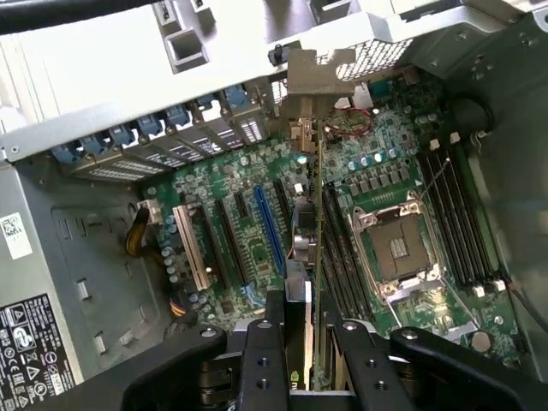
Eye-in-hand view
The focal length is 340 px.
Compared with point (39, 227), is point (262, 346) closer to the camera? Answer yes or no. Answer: Yes
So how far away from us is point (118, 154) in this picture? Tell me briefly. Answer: Estimated at 23.6 cm.
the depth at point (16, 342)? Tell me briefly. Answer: 20.0 cm or so.
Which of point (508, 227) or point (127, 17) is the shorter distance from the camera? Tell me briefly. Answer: Going with point (508, 227).
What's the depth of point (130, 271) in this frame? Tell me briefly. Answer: Somewhere near 29.4 cm.
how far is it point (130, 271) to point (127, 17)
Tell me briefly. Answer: I'd say 27.7 cm.
